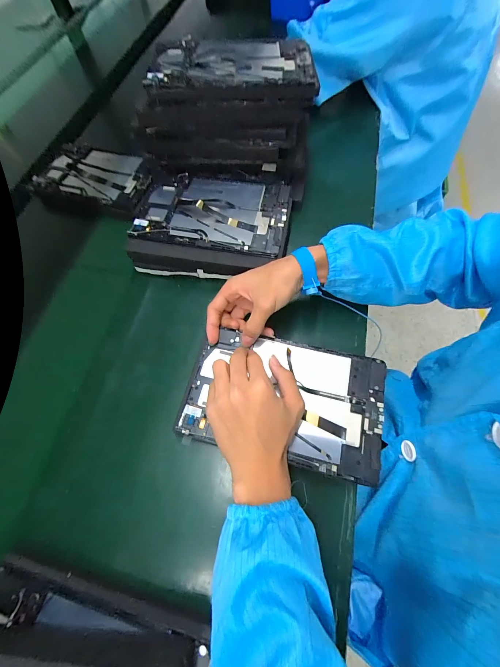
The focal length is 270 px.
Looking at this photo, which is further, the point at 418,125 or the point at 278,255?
the point at 418,125

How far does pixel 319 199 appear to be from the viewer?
25.05 inches

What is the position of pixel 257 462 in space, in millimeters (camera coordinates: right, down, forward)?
(8, 131, 277)

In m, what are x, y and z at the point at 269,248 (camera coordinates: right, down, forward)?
(0.030, -0.126, 0.406)

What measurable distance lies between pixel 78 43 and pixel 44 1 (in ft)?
1.03

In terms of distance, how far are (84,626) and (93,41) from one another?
7.001ft

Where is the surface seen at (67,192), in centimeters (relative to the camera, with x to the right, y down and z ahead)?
(-35.6, -27.4, 53.0)

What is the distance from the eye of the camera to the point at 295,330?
1.368ft

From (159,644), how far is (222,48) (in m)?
0.73

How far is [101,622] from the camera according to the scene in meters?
0.26

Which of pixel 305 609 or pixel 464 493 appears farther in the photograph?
pixel 305 609

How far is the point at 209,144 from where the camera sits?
1.416 ft

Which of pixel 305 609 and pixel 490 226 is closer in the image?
pixel 305 609

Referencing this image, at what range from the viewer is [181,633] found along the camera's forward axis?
0.841 ft

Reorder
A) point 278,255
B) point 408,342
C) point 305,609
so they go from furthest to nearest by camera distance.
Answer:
point 408,342
point 278,255
point 305,609

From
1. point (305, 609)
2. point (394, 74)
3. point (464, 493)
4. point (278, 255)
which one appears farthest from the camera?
point (394, 74)

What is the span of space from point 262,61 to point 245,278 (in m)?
0.34

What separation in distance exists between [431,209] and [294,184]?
651 millimetres

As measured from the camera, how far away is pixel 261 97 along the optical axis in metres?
0.39

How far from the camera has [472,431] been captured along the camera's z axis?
20.2cm

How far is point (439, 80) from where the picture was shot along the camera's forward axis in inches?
22.54

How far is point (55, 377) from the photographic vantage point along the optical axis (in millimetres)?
413

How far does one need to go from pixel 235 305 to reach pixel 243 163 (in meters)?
0.25
